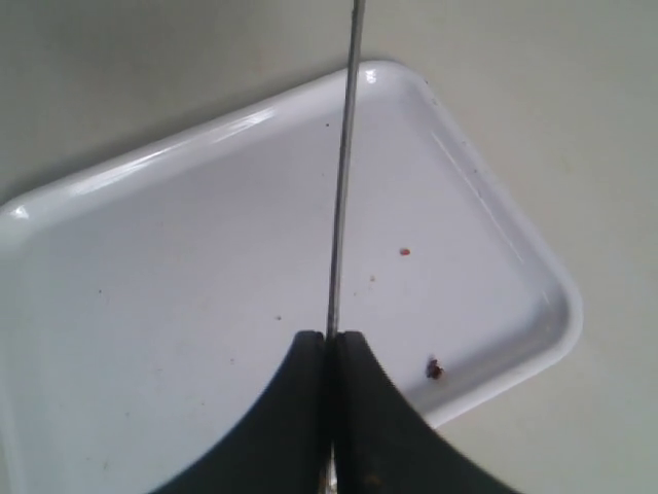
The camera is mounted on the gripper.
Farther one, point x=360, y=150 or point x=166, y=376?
Point x=360, y=150.
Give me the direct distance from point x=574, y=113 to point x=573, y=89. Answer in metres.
0.019 metres.
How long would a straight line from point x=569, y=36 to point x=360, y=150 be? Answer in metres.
0.161 metres.
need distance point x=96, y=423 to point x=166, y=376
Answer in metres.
0.035 metres.
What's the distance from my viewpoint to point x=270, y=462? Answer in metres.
0.067 metres.
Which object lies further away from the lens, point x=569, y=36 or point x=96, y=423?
Point x=569, y=36.
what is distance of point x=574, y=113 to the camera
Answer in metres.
0.297 metres.
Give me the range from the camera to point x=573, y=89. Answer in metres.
0.305 metres.
